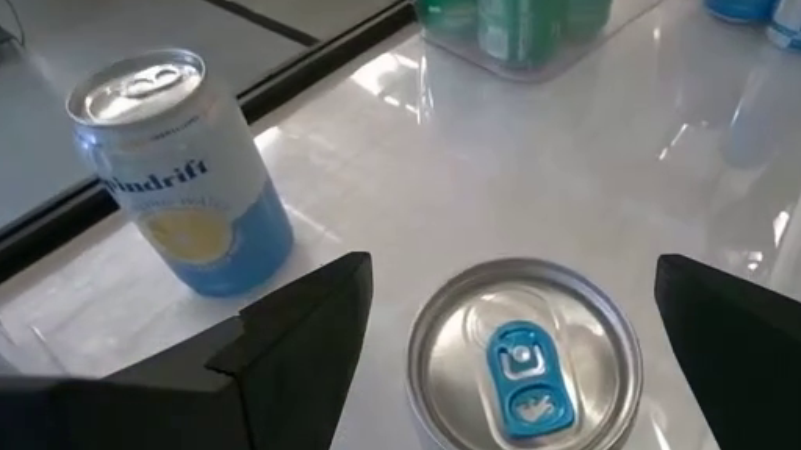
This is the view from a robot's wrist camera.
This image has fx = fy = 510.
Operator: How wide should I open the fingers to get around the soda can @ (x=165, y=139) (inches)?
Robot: approx. 2.5 inches
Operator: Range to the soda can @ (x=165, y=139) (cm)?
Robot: approx. 20.2 centimeters
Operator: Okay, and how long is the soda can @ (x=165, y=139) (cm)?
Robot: approx. 12.6 centimeters
